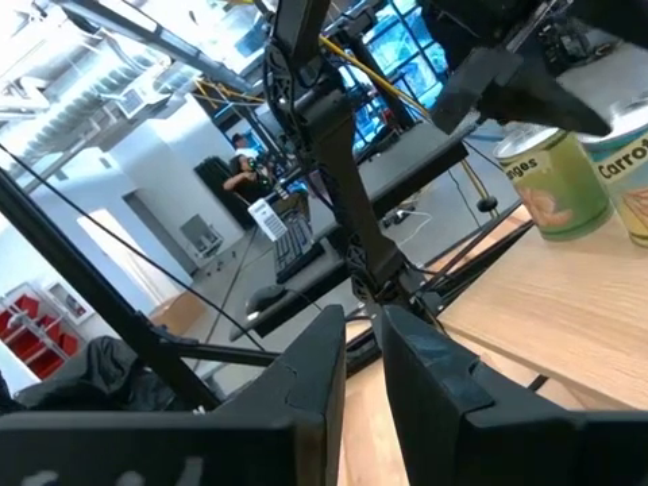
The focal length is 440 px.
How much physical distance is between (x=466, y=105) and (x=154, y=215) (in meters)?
5.14

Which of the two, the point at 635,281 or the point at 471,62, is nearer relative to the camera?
the point at 471,62

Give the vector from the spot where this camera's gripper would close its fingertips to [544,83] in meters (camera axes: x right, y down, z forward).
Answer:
(0.122, -0.116, 0.152)

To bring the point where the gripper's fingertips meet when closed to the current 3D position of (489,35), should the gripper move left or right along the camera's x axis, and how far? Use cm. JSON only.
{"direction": "right", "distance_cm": 9.7}

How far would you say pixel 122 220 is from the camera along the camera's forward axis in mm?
4893

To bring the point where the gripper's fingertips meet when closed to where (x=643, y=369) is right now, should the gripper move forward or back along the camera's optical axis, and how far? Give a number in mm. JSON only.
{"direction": "forward", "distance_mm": 145}

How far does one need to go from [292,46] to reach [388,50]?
4513 millimetres

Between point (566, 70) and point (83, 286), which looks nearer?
point (83, 286)

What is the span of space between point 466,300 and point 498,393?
386 mm

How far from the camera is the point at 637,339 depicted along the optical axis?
27.2 cm

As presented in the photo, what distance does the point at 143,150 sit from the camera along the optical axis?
4850 mm

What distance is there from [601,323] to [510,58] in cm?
19.0

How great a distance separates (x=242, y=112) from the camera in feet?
15.90

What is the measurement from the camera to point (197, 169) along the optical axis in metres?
5.00

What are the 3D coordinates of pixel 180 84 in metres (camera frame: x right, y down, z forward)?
(-1.586, -1.751, 4.809)

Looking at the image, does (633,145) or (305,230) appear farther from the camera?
(305,230)

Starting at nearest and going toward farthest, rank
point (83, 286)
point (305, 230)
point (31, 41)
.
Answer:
point (83, 286) < point (305, 230) < point (31, 41)

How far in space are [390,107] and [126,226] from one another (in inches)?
167.90

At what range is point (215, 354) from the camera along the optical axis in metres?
0.71

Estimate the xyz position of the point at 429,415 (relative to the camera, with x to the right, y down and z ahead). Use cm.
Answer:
(1.8, 2.9, 7.3)

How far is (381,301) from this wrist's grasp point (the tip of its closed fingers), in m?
0.61

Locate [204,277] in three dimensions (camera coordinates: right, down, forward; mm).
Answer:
(-1407, 406, 5142)

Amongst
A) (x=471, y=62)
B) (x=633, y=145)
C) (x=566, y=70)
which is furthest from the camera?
(x=566, y=70)

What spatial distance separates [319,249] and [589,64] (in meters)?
4.26

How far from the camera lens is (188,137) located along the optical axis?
4.92m

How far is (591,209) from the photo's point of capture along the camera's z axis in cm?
38.9

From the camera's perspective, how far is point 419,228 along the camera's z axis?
3339 millimetres
